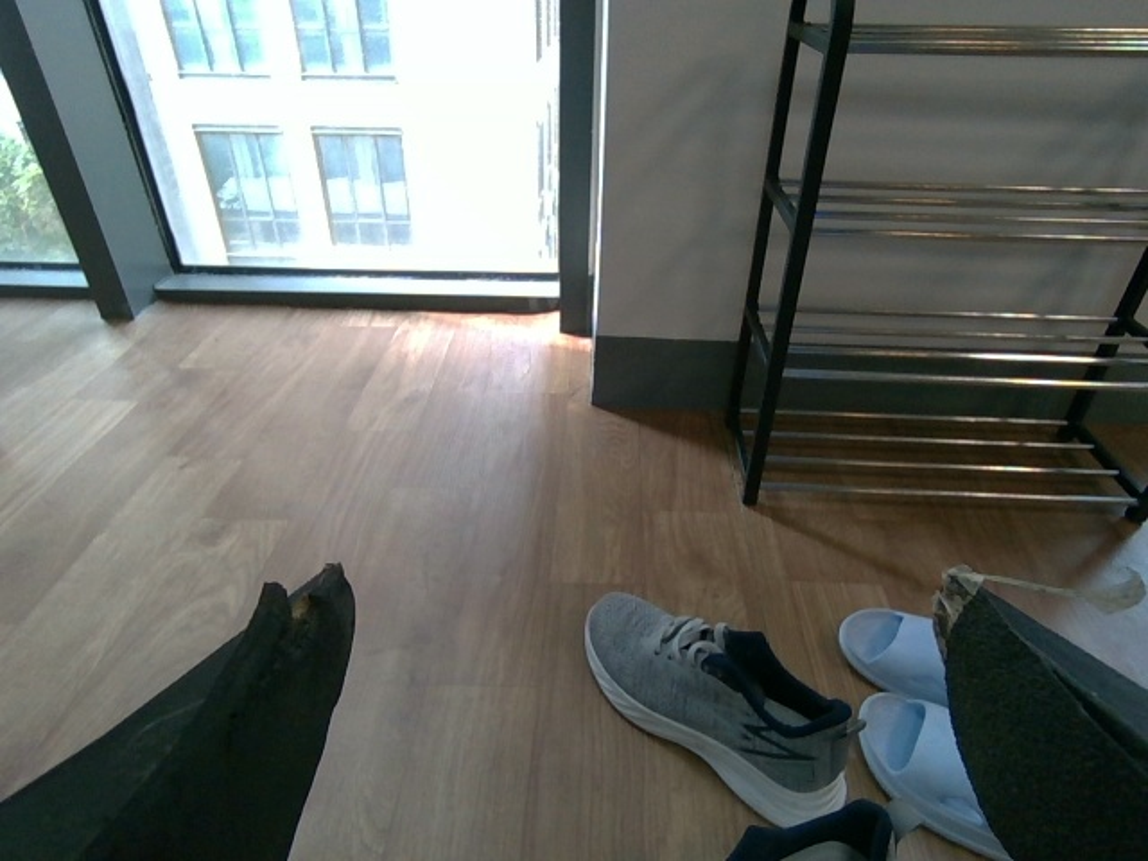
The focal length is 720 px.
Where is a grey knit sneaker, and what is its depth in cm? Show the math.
Pixel: (704, 686)
Endpoints: (688, 747), (764, 640)
Apparent span = sqrt((764 - 688)^2 + (747 - 640)^2) = 131 px
Actual span ≈ 11.7 cm
Depth = focal length * actual span / apparent span = 720 * 11.7 / 131 = 64.3 cm
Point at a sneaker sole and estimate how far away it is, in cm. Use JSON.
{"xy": [786, 808], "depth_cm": 57.1}
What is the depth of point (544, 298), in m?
1.431
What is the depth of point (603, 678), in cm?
67.9
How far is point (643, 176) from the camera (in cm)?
91.6
